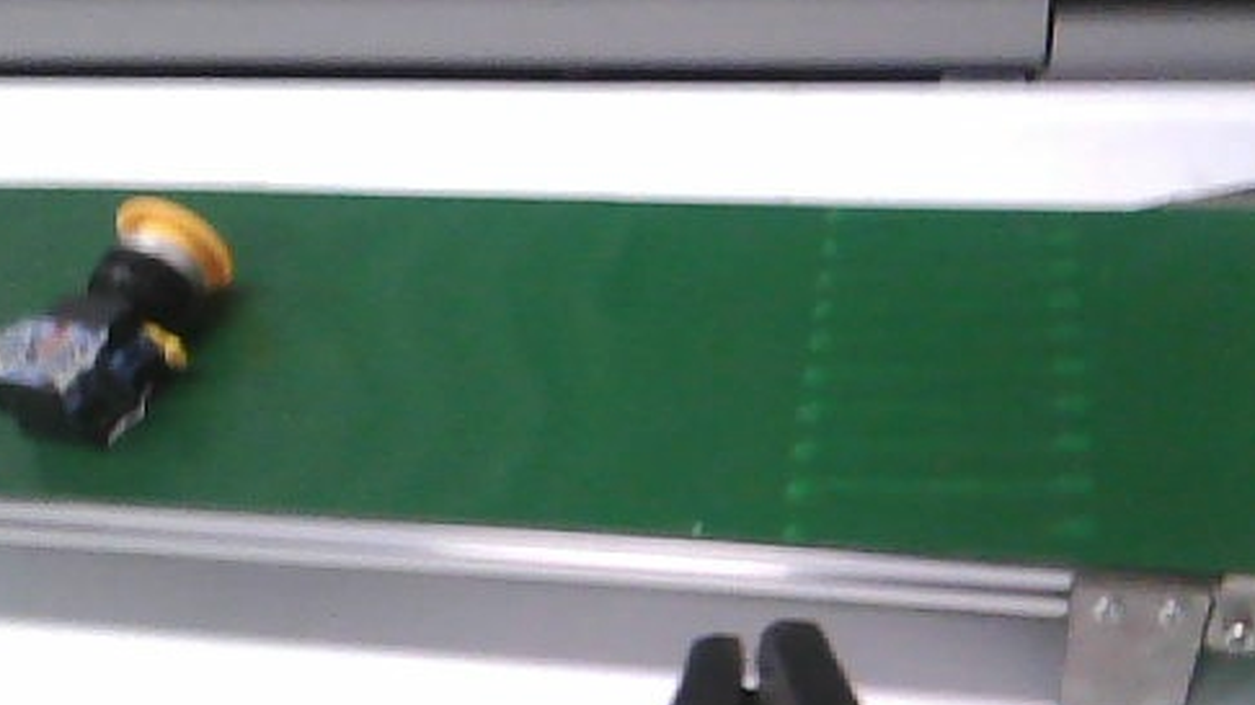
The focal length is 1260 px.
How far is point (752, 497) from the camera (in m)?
0.339
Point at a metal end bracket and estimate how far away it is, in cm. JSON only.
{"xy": [1137, 641], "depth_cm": 32.4}
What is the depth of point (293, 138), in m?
0.588
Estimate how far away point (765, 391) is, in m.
0.364
